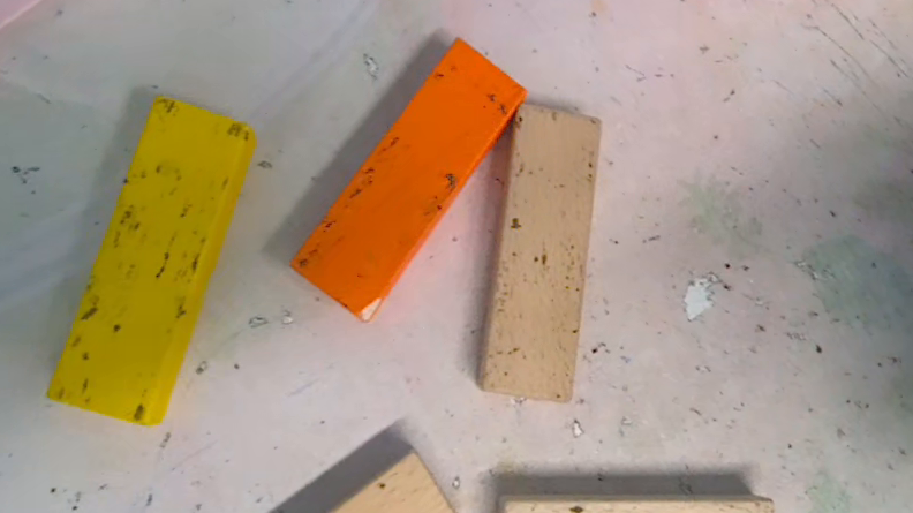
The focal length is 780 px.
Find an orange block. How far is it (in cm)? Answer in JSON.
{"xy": [446, 129], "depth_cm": 24.9}
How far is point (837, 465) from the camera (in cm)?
27.2
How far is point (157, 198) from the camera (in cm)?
23.0
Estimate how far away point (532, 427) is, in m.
0.26
